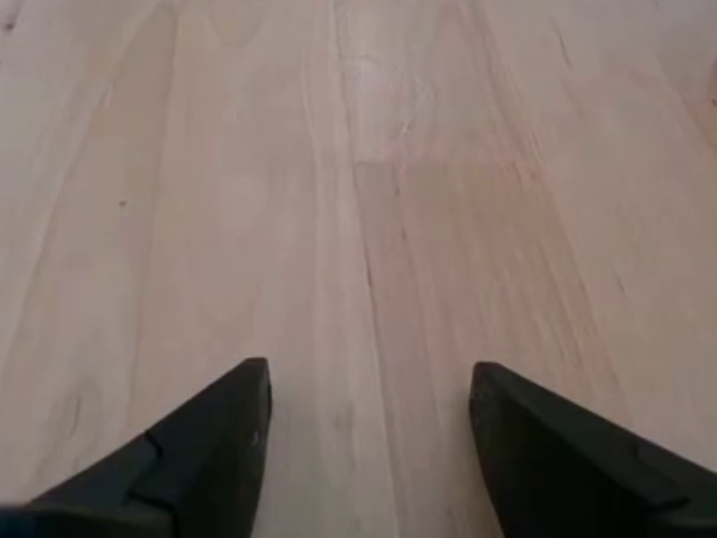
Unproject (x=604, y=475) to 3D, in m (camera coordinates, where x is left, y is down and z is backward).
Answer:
(-0.028, 0.023, -0.068)

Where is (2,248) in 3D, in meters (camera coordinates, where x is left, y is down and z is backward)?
(0.077, -0.004, -0.125)

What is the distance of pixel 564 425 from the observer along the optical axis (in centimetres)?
8.0

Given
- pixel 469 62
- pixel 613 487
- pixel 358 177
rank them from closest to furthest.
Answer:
pixel 613 487 → pixel 358 177 → pixel 469 62

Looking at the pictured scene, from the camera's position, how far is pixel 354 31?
17.8 cm

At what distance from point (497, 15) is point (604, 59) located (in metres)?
0.035

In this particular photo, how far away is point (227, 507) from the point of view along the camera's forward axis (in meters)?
0.076

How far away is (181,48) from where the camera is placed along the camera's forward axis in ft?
0.549

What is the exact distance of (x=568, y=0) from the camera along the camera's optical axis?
0.643 ft

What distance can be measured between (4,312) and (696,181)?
163 mm

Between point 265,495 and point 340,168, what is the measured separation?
0.258ft

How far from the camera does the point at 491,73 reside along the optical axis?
0.563ft

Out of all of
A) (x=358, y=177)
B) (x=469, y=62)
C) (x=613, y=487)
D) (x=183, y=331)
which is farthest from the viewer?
(x=469, y=62)

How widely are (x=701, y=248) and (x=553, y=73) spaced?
0.065m

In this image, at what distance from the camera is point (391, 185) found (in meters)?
0.145

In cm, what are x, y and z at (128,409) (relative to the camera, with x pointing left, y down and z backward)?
(4.3, 2.6, -10.8)

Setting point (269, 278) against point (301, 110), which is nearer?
point (269, 278)

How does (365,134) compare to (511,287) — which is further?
(365,134)

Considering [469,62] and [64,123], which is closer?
[64,123]

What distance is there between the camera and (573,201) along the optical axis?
14.7 centimetres

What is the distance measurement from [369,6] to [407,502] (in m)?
0.146

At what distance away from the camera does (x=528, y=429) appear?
0.084m

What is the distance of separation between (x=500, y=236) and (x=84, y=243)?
93mm
